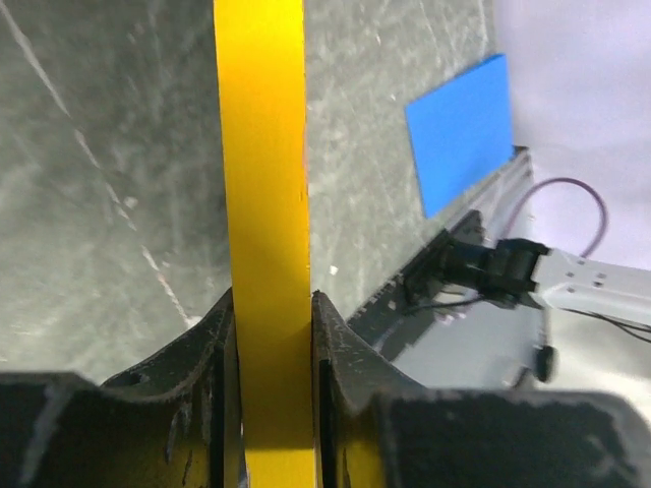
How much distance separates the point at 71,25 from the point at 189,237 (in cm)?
17.8

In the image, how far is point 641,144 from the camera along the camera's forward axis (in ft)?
2.22

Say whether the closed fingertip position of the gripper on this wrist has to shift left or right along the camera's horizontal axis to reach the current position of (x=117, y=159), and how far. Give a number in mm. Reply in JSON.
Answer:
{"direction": "left", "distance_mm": 144}

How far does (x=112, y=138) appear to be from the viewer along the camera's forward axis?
0.32 metres

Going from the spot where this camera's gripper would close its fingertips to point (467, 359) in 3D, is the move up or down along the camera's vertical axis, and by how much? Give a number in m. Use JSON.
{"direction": "down", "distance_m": 0.184}

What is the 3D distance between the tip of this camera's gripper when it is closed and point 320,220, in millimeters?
337

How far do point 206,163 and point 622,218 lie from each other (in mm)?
707

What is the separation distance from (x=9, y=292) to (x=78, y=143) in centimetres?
11.5

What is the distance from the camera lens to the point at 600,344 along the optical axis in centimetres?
107.8

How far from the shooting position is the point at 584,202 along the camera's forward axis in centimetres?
78.6

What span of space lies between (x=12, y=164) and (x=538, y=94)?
74.3cm

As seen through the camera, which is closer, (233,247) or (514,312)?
(233,247)

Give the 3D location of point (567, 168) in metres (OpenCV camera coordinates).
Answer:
(0.413, -0.130, 0.771)

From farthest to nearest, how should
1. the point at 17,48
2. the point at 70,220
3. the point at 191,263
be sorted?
the point at 191,263 > the point at 70,220 > the point at 17,48

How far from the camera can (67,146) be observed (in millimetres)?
301

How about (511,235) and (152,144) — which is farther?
(511,235)

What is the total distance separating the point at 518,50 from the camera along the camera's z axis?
71.5 centimetres

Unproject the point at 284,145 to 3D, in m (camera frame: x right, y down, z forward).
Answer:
(-0.010, -0.024, 0.106)

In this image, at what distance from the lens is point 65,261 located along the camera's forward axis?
31.3cm

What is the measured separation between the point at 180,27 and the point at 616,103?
634mm

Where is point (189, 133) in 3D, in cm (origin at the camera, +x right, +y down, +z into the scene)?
(-11.4, -9.2, 36.2)

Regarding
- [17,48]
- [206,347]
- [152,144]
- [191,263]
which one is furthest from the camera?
[191,263]

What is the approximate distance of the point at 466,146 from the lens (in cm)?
64.7

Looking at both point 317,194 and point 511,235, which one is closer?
point 317,194

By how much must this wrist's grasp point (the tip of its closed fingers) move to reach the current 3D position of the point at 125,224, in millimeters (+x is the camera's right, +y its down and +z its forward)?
(-144, -34, 190)

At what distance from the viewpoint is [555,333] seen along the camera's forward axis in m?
1.14

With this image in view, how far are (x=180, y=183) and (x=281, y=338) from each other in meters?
0.30
